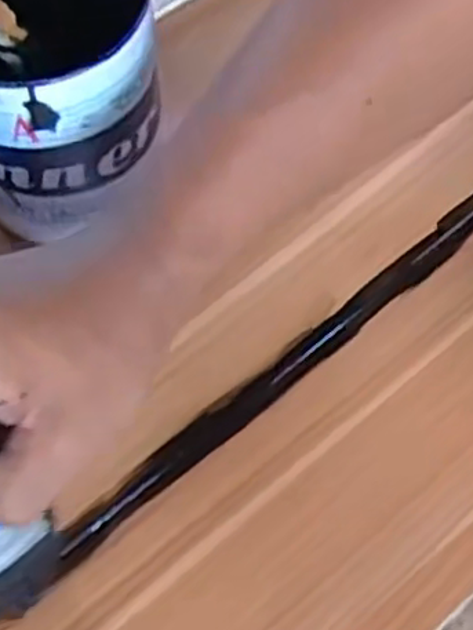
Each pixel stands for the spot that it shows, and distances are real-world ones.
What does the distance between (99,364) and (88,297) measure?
25mm

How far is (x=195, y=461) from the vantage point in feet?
1.430

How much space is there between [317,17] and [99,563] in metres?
0.261

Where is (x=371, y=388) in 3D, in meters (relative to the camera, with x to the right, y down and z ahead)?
(0.073, 0.041, 0.454)

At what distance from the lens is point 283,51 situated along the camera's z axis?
33.4cm

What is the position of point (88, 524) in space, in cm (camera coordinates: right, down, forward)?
(-7.6, 10.8, 41.6)

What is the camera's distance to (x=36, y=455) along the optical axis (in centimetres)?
28.9

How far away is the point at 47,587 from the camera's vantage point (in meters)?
0.399

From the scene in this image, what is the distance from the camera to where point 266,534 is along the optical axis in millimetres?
416

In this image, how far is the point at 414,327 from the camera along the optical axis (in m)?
0.470

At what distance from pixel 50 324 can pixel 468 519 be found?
24.5 cm

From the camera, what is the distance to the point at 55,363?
283 mm

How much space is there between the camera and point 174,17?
0.580 m

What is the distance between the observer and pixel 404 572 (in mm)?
404

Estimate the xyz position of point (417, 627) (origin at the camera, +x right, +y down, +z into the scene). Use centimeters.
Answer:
(8.9, 15.3, 38.9)
